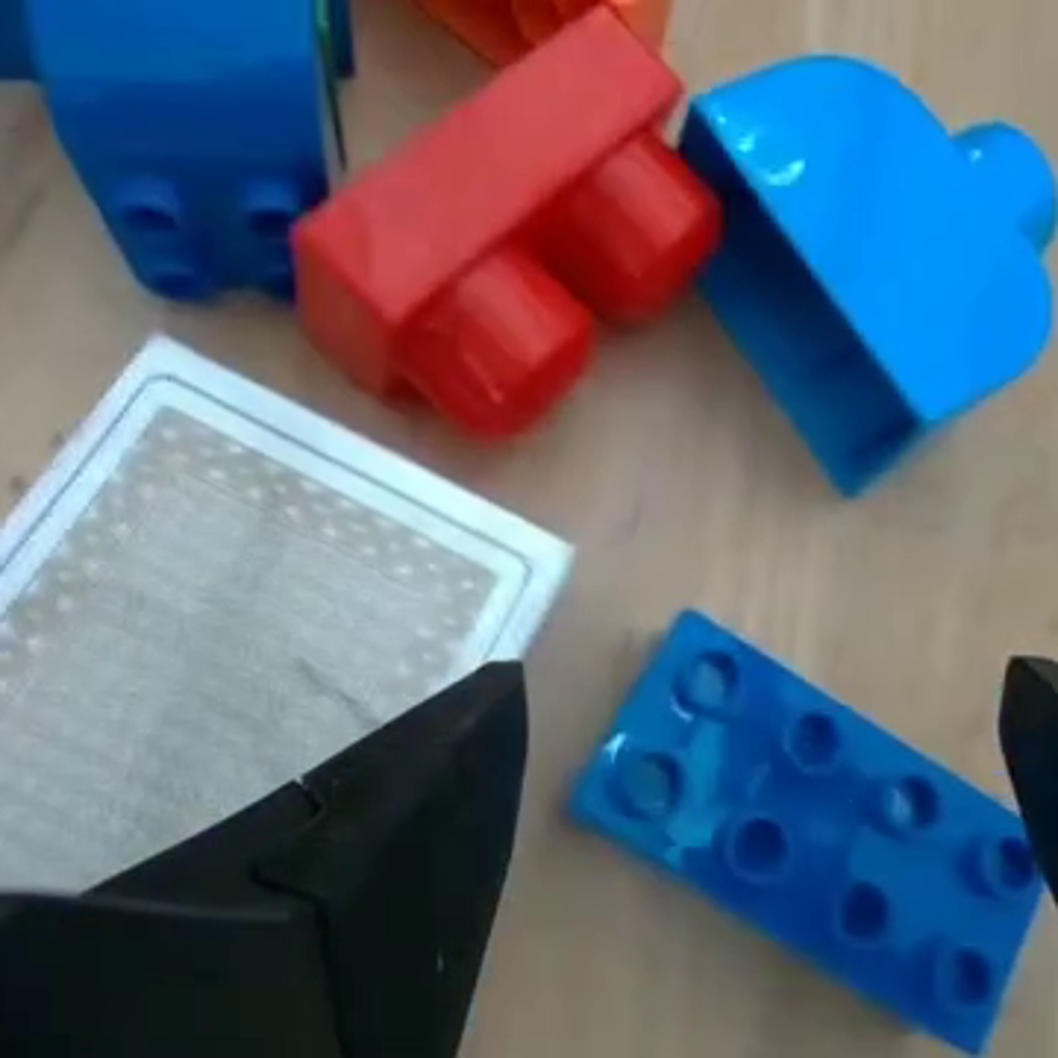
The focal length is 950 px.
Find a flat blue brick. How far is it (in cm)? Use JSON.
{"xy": [812, 824], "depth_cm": 13.2}
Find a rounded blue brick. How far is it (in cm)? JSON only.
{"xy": [871, 248], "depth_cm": 14.5}
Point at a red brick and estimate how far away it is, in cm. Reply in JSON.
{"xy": [504, 248], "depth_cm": 13.7}
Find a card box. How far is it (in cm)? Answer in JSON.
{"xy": [168, 648], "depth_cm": 11.9}
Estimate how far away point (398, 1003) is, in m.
0.070
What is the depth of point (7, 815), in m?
0.110
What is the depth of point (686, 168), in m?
0.151
